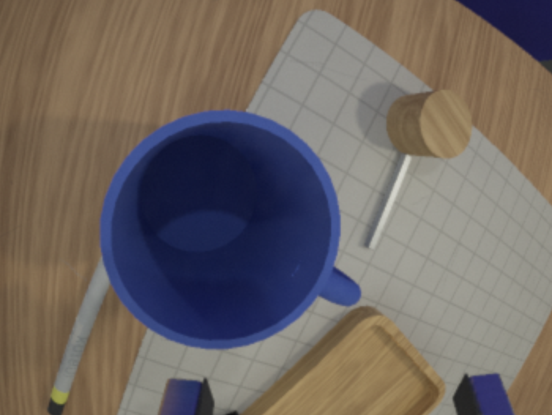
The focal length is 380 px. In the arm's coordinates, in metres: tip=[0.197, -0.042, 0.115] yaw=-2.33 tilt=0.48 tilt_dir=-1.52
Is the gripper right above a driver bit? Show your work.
Driver bit: at (387, 201)
Spot straight below the gripper: (253, 272)
Gap right in the image ≈ 0.082 m
Gap up in the image ≈ 0.037 m
Image right, in the arm's axes = (cos(yaw), sin(yaw)) = (cos(-2.33), sin(-2.33)) = (-0.688, -0.725)
Image up, in the arm's axes = (-sin(yaw), cos(yaw)) = (0.725, -0.688)
Move = gap right * image right + gap up * image up = 0.082 * (-0.688, -0.725) + 0.037 * (0.725, -0.688) = (-0.030, -0.085) m
New position = tip + move = (0.197, -0.042) + (-0.030, -0.085) = (0.167, -0.127) m
Distance to move = sqrt((-0.030)^2 + (-0.085)^2) = 0.090 m
Lined up (within 0.02 m)? 0.090 >= 0.02, so no
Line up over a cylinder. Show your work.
Cylinder: at (429, 123)
Spot straight below the gripper: (253, 272)
Gap right in the image ≈ 0.089 m
Gap up in the image ≈ 0.083 m
Image right, in the arm's axes = (cos(yaw), sin(yaw)) = (cos(-2.33), sin(-2.33)) = (-0.688, -0.725)
Image up, in the arm's axes = (-sin(yaw), cos(yaw)) = (0.725, -0.688)
Move = gap right * image right + gap up * image up = 0.089 * (-0.688, -0.725) + 0.083 * (0.725, -0.688) = (-0.001, -0.122) m
New position = tip + move = (0.197, -0.042) + (-0.001, -0.122) = (0.196, -0.164) m
Distance to move = sqrt((-0.001)^2 + (-0.122)^2) = 0.122 m
Lined up before the move (within 0.02 m)? 0.122 >= 0.02, so no
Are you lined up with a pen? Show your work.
Pen: at (78, 340)
Spot straight below the gripper: (253, 272)
Gap right in the image ≈ -0.103 m
Gap up in the image ≈ -0.026 m
Image right, in the arm's axes = (cos(yaw), sin(yaw)) = (cos(-2.33), sin(-2.33)) = (-0.688, -0.725)
Image up, in the arm's axes = (-sin(yaw), cos(yaw)) = (0.725, -0.688)
Move = gap right * image right + gap up * image up = -0.103 * (-0.688, -0.725) + (-0.026) * (0.725, -0.688) = (0.052, 0.093) m
New position = tip + move = (0.197, -0.042) + (0.052, 0.093) = (0.249, 0.051) m
Distance to move = sqrt(0.052^2 + 0.093^2) = 0.107 m
Lined up (within 0.02 m)? 0.107 >= 0.02, so no
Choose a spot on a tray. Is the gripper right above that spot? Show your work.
Tray: at (330, 414)
Spot straight below the gripper: (253, 272)
Gap right in the image ≈ 0.050 m
Gap up in the image ≈ -0.114 m
Image right, in the arm's axes = (cos(yaw), sin(yaw)) = (cos(-2.33), sin(-2.33)) = (-0.688, -0.725)
Image up, in the arm's axes = (-sin(yaw), cos(yaw)) = (0.725, -0.688)
Move = gap right * image right + gap up * image up = 0.050 * (-0.688, -0.725) + (-0.114) * (0.725, -0.688) = (-0.117, 0.042) m
New position = tip + move = (0.197, -0.042) + (-0.117, 0.042) = (0.080, 0.000) m
Distance to move = sqrt((-0.117)^2 + 0.042^2) = 0.124 m
Lined up (within 0.02 m)? 0.124 >= 0.02, so no
